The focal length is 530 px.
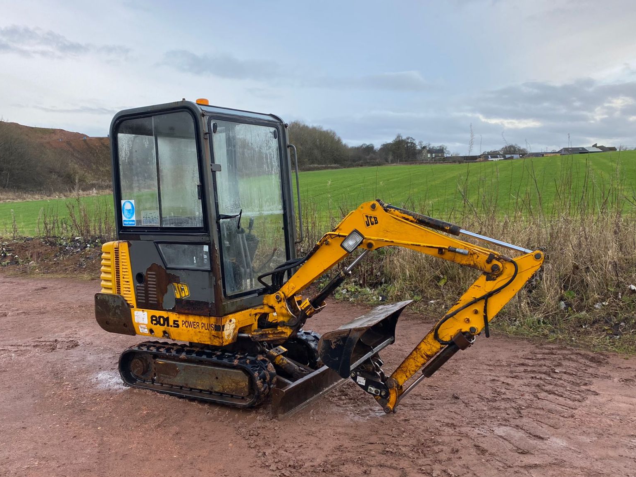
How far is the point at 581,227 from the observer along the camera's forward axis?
316 inches

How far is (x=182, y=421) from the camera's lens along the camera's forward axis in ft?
15.3

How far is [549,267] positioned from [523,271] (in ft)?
13.8

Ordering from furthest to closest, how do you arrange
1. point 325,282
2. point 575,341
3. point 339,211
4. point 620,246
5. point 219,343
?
point 339,211 > point 325,282 > point 620,246 > point 575,341 > point 219,343

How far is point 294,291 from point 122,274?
182 cm

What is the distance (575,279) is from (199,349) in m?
5.37

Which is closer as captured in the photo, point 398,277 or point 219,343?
point 219,343

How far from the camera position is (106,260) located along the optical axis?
210 inches

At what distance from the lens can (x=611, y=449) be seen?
13.0ft

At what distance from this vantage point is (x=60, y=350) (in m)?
6.97

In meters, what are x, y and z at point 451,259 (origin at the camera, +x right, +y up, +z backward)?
(1.03, -0.16, -4.12)

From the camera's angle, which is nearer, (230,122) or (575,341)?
(230,122)

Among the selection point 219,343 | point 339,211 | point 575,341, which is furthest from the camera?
point 339,211

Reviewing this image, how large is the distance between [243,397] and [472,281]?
474 centimetres

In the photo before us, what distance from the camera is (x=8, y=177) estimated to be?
52146 mm

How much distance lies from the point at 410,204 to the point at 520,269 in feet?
22.2

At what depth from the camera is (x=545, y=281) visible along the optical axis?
7.50 m

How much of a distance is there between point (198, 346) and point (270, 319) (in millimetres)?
885

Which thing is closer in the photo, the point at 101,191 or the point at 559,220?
the point at 559,220

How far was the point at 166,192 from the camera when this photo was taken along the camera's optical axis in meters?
4.90

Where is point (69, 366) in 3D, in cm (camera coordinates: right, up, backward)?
(-296, -153, -628)

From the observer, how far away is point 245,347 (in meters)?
5.08

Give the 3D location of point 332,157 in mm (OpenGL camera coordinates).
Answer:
(1286, 7557, -49623)
